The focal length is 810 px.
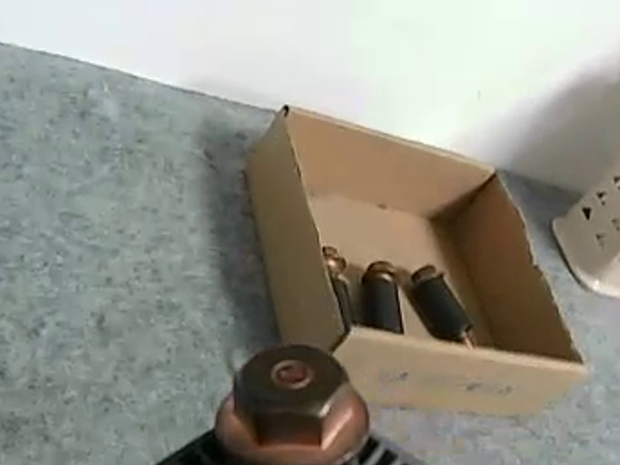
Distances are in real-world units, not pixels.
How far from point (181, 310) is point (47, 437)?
0.092 meters

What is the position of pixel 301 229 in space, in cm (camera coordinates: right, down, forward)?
(-0.4, -0.1, 39.2)

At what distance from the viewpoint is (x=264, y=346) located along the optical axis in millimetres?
382

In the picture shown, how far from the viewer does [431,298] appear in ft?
1.466

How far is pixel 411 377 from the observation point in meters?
0.379

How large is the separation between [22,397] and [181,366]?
7.0 centimetres

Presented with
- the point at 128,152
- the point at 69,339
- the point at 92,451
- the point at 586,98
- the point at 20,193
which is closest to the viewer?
the point at 92,451

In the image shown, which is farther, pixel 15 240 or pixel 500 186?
pixel 500 186

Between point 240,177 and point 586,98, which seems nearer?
point 240,177

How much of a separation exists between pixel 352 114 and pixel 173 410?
26.9cm

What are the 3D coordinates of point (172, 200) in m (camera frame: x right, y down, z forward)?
(-0.071, -0.016, 0.421)

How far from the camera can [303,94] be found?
0.517 meters

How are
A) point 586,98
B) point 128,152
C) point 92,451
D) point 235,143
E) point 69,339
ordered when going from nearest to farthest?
point 92,451, point 69,339, point 128,152, point 235,143, point 586,98

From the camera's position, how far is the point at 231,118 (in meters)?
0.491

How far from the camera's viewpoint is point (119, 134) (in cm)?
43.0

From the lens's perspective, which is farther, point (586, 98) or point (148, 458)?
point (586, 98)

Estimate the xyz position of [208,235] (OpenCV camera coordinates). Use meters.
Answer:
(-0.052, 0.002, 0.416)

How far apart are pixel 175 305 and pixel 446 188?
8.16 inches

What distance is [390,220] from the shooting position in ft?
1.652

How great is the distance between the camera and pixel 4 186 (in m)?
0.372

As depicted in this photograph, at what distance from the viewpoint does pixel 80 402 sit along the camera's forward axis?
31.5 cm

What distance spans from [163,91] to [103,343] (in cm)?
18.4

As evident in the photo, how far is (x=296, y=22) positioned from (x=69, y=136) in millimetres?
147
